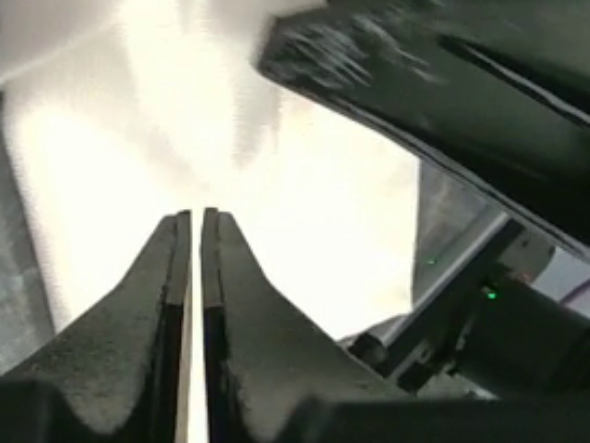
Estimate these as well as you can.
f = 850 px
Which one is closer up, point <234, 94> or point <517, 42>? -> point <517, 42>
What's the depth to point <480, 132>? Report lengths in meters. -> 0.173
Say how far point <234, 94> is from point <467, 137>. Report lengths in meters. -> 0.055
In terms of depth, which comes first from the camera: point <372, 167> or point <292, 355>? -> point <292, 355>
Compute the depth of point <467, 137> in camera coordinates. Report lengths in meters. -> 0.174
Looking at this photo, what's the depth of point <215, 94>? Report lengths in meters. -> 0.194
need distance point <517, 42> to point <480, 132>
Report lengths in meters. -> 0.021
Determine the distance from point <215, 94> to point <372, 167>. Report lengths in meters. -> 0.127
